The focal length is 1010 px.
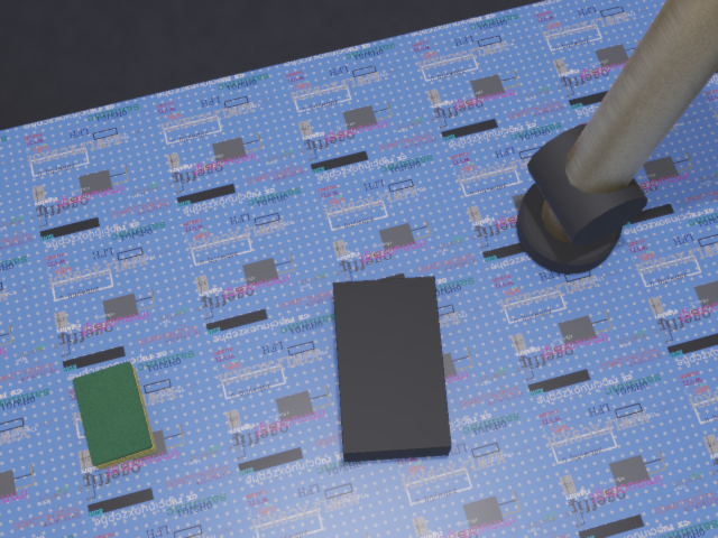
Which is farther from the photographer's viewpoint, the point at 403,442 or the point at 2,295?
the point at 2,295

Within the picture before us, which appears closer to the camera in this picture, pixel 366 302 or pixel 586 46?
pixel 366 302

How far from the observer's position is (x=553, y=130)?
3.696ft

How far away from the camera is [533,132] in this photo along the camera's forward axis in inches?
44.32

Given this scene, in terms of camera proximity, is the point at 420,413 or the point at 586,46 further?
the point at 586,46

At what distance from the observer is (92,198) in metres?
1.101

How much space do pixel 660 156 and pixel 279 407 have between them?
0.499 m

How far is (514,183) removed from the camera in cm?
110.4

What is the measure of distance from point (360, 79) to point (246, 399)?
1.284 ft

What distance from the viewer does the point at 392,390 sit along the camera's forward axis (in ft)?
3.202

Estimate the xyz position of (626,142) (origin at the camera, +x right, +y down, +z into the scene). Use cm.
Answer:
(22.8, -10.8, 86.1)

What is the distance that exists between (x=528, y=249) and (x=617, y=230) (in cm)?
9.3

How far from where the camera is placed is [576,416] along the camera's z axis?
3.316 ft

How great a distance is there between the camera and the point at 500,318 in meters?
1.048

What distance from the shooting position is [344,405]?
971mm

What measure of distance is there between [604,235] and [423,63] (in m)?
0.308

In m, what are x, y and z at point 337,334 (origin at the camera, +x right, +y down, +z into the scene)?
(-0.022, 0.065, 0.997)
